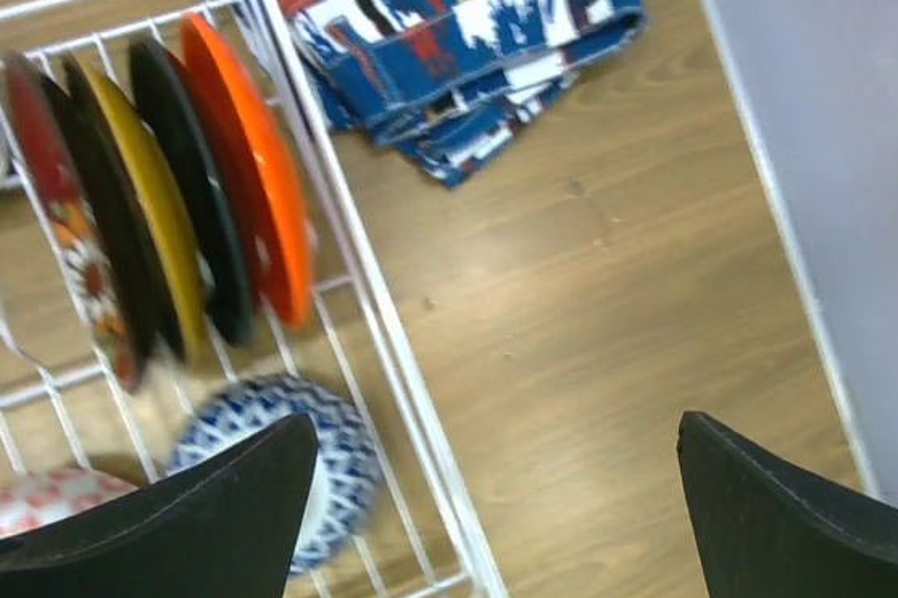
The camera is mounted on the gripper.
### fingertips to the black plate at pixel (163,103), forward component along the gripper's pointing direction only?
Approx. 0.160 m

### Current distance from fingertips to the blue-red patterned cloth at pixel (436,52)?
Approx. 0.285 m

### How far ahead along the tool axis is the orange plate at pixel (252,155) from the TCP?
Approx. 0.133 m

### Am I to the right of the orange plate at pixel (252,155), meaning I should slide left? (Y/N)
Y

### How far do the fingertips need to slide left or right to match up with the black plate at pixel (163,103)?
0.138 m left

